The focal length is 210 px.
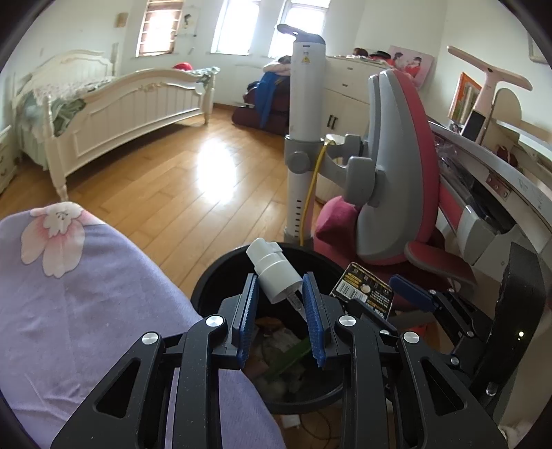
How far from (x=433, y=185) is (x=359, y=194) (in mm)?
144

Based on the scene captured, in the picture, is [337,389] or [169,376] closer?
[169,376]

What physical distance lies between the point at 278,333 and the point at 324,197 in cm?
96.4

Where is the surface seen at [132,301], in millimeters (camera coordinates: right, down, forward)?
(-111, 53, 130)

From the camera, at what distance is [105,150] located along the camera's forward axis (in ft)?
3.454

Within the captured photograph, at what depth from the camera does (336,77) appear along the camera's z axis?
63.86 inches

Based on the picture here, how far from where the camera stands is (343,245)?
0.449 m

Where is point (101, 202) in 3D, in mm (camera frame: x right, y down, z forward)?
(-1005, -163, 909)

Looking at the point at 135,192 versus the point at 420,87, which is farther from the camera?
the point at 420,87

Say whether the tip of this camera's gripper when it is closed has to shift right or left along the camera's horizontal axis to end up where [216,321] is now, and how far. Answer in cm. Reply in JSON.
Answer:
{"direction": "left", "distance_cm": 2.4}

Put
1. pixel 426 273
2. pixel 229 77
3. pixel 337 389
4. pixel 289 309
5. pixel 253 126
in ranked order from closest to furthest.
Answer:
pixel 337 389 → pixel 426 273 → pixel 289 309 → pixel 253 126 → pixel 229 77

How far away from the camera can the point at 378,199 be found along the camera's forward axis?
0.365 m

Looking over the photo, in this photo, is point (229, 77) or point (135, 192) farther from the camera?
point (229, 77)

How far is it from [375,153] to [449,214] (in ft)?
0.896

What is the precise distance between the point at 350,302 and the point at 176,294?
0.142 metres

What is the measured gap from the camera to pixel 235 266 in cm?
33.4

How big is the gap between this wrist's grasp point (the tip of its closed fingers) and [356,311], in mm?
76

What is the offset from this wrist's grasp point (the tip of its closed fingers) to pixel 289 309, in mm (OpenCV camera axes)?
(28, 147, 340)

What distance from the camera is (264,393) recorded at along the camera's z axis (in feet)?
1.138

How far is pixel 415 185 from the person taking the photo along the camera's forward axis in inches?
10.49

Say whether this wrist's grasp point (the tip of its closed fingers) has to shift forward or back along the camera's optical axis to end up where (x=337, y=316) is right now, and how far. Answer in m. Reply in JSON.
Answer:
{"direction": "back", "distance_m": 0.047}

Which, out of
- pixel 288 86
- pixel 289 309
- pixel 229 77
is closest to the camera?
pixel 289 309

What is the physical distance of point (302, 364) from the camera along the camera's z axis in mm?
420

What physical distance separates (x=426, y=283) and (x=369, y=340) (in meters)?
0.434

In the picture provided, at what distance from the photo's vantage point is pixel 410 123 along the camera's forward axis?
0.231m

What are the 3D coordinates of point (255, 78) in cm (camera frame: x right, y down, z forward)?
(-31.6, -216.9, 245.9)

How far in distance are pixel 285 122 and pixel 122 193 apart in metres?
1.805
